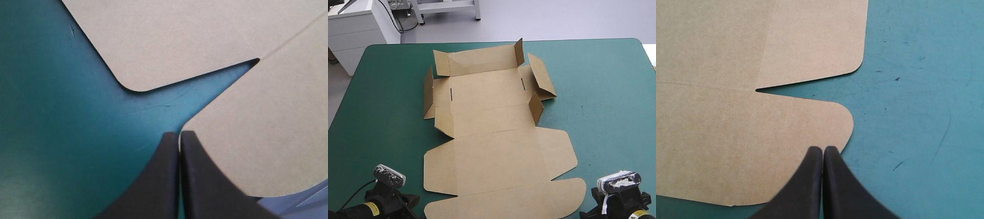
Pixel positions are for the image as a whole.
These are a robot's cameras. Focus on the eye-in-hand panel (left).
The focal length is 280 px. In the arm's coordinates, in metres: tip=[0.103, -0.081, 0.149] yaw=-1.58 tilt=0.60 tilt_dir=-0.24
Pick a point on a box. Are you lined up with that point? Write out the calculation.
Box: at (224, 20)
Going straight down, the gripper lands at: (163, 148)
Gap right in the picture ~ 0.051 m
Gap up in the picture ~ 0.097 m
Picture right, in the arm's axes = (cos(yaw), sin(yaw)) = (cos(-1.58), sin(-1.58)) = (-0.009, -1.000)
Picture up, in the arm's axes = (-sin(yaw), cos(yaw)) = (1.000, -0.009)
Move = gap right * picture right + gap up * picture up = 0.051 * (-0.009, -1.000) + 0.097 * (1.000, -0.009) = (0.097, -0.052) m
Target = tip + move = (0.103, -0.081) + (0.097, -0.052) = (0.200, -0.133) m
Length of the move = sqrt(0.097**2 + (-0.052)**2) = 0.110 m
Lined up (within 0.02 m)? 0.110 >= 0.02, so no
